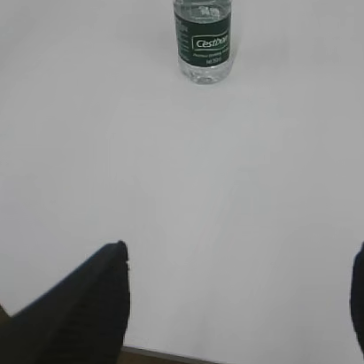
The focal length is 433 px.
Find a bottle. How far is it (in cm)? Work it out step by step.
Location: (203, 32)
Edges: (175, 28), (230, 24)
Size in the image = √((230 - 175)² + (28 - 24)²) = 55 px
True size ≈ 5.6 cm
Distance from the camera = focal length × true size / size in the image = 433 × 5.6 / 55 = 44.1 cm
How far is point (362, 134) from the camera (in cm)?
45.1
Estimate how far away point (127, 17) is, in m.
0.56
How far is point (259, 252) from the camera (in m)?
0.37
